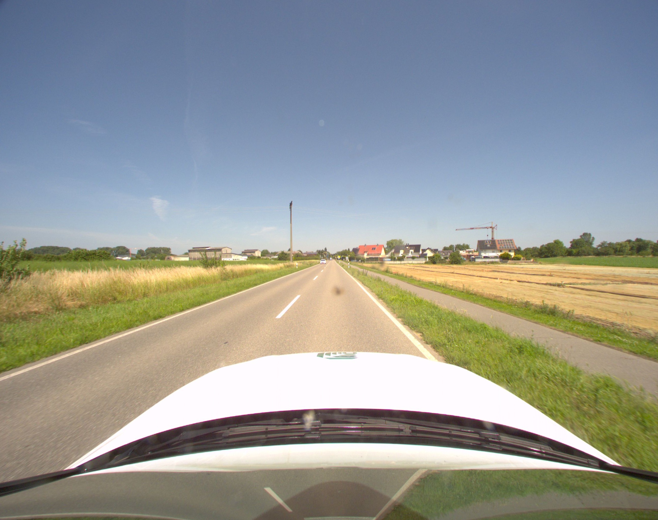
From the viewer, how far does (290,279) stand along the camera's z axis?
62.9 ft

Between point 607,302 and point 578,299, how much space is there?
44.7 inches

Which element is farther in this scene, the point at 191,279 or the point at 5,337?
the point at 191,279

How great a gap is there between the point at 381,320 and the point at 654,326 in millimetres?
8570

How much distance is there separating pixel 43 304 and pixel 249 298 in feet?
19.0

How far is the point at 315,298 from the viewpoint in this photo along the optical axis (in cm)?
966

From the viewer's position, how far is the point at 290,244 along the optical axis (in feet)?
148

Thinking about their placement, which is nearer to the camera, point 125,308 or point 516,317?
point 125,308

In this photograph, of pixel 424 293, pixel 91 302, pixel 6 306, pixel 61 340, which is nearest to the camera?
pixel 61 340

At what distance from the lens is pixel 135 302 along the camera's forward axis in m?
8.49

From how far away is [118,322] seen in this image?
599 cm

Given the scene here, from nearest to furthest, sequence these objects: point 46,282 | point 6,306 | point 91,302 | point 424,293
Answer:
1. point 6,306
2. point 91,302
3. point 46,282
4. point 424,293

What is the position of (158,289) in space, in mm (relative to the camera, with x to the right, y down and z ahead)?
(-8334, 1469, 11689)

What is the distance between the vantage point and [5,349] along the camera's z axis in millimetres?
4227

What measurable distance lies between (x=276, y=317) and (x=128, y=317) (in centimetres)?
360

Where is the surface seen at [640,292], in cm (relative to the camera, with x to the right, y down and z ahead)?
(1888, 208, 1513)

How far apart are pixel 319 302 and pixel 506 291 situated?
13.4 metres

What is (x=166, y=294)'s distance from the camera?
450 inches

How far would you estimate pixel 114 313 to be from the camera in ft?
22.9

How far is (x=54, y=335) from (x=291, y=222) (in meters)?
41.1

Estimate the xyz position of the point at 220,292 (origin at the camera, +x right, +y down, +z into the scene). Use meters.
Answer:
(-5.26, 1.56, 11.49)

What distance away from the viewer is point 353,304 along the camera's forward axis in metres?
8.41

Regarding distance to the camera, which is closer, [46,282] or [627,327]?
[627,327]
